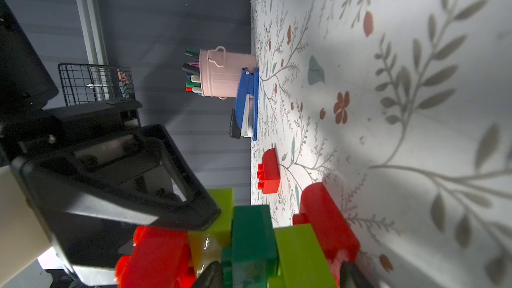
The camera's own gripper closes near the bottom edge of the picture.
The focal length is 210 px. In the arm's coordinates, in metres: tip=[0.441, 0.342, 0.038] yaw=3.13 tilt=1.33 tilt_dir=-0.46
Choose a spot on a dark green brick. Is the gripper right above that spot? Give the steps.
Dark green brick: pixel (251, 236)
Going straight down, the gripper lands at: (286, 273)
Offset right in the picture ~ -0.004 m
Offset up in the picture ~ 0.016 m
Picture right, in the arm's axes = (cos(yaw), sin(yaw)) = (cos(3.13), sin(3.13)) = (-1.000, 0.012)
Picture up, in the arm's axes = (-sin(yaw), cos(yaw)) = (-0.012, -1.000)
Move = offset right * picture right + offset up * picture up = -0.004 * (-1.000, 0.012) + 0.016 * (-0.012, -1.000) = (0.004, -0.016) m
Target = tip + move = (0.441, 0.342) + (0.004, -0.016) = (0.445, 0.326) m
Distance to move = sqrt(0.004**2 + (-0.016)**2) = 0.016 m
Lined up (within 0.02 m)? 0.016 < 0.02, so yes
